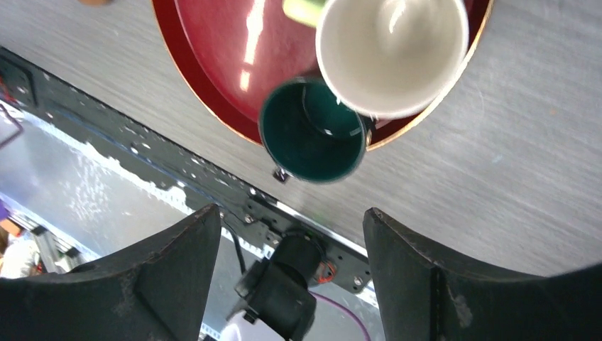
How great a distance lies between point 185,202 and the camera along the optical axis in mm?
495

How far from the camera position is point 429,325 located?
76mm

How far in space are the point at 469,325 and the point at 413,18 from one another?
9.77 inches

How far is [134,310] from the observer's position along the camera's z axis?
0.069m

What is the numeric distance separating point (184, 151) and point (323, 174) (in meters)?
0.259

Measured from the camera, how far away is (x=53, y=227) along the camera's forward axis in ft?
2.584

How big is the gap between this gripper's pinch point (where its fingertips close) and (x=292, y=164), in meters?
0.122

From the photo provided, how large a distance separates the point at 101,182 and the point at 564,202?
0.675 metres

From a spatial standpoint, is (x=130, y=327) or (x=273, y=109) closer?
(x=130, y=327)

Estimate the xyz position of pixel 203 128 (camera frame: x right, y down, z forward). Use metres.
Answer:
(-0.123, -0.060, 0.402)

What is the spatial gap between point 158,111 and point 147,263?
1.282 ft

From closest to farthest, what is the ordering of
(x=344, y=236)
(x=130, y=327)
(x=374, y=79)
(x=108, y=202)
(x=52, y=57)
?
1. (x=130, y=327)
2. (x=374, y=79)
3. (x=344, y=236)
4. (x=52, y=57)
5. (x=108, y=202)

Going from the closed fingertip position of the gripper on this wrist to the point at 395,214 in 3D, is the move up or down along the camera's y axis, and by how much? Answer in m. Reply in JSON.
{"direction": "down", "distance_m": 0.027}

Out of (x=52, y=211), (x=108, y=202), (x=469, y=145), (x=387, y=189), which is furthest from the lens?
(x=52, y=211)

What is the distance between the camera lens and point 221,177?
1.437 feet

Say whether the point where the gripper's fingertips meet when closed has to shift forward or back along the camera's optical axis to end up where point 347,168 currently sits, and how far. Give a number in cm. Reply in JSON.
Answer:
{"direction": "forward", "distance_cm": 9.5}

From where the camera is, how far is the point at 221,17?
309mm

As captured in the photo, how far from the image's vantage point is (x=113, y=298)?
61 mm

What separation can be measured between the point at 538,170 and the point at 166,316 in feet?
1.021

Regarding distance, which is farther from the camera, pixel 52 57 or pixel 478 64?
pixel 52 57

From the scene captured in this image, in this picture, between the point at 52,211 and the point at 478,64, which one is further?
the point at 52,211

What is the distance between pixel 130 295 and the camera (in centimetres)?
6.7

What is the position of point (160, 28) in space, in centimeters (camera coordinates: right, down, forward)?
(-14.2, -15.2, 31.6)

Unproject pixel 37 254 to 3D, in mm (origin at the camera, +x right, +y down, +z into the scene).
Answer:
(-736, 227, 859)

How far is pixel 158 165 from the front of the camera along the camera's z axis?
47.9 centimetres

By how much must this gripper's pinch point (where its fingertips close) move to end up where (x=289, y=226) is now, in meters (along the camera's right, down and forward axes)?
(-0.007, 0.052, 0.268)

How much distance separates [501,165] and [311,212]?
0.712 ft
